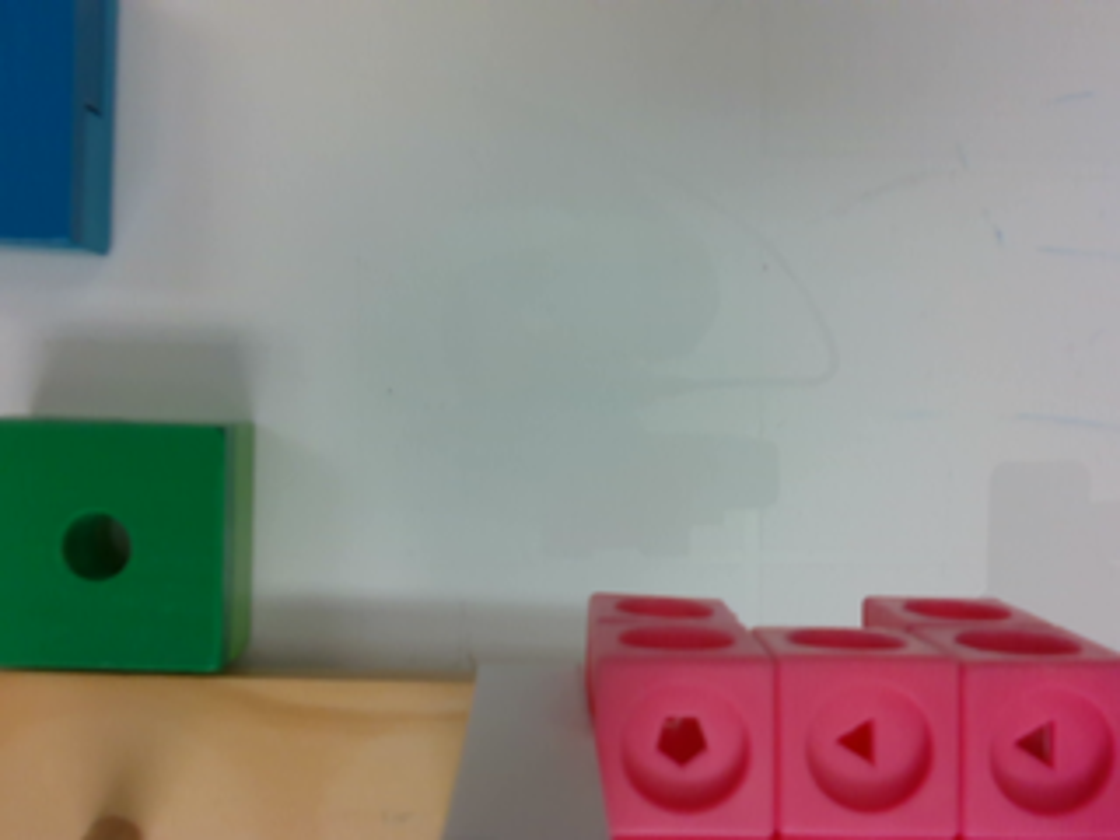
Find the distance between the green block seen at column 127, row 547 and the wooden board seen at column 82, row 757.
5.3 centimeters

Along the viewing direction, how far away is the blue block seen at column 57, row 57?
25.9 centimeters

